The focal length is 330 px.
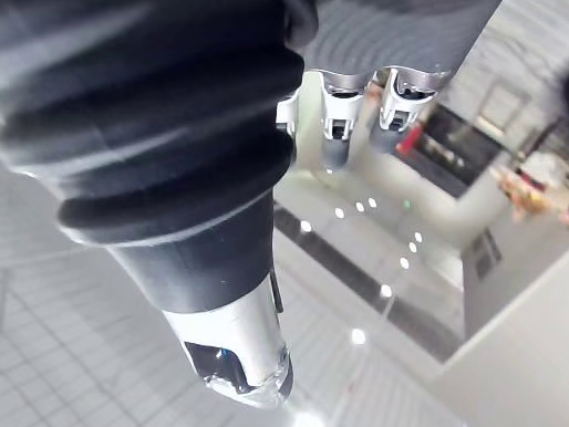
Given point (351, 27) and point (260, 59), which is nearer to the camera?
point (260, 59)

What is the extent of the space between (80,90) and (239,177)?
3.3 cm

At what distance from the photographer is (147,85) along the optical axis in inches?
2.48

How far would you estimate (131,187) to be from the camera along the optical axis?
7.3 cm

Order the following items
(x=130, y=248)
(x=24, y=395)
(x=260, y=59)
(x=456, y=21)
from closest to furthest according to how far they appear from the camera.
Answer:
(x=260, y=59) → (x=130, y=248) → (x=456, y=21) → (x=24, y=395)

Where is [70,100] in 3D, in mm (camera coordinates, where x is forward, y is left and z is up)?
(62, 38, 20)

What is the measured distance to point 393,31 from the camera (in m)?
0.14

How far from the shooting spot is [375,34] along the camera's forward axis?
0.14 m

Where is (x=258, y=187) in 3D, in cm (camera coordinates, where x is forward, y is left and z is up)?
(7.9, 0.6, 0.6)

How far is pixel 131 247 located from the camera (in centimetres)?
8.8

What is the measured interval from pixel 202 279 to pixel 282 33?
6.7cm

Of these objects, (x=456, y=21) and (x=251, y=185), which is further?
(x=456, y=21)

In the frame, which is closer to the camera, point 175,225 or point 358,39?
point 175,225

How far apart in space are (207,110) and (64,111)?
0.99 inches

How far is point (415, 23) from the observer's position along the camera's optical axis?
13.1cm

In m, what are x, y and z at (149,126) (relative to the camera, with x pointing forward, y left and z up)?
(0.064, 0.025, 0.016)

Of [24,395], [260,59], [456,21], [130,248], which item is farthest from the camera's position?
[24,395]

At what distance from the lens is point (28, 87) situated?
2.39 inches

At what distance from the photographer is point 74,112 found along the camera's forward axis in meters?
0.06

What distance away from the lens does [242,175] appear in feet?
0.25
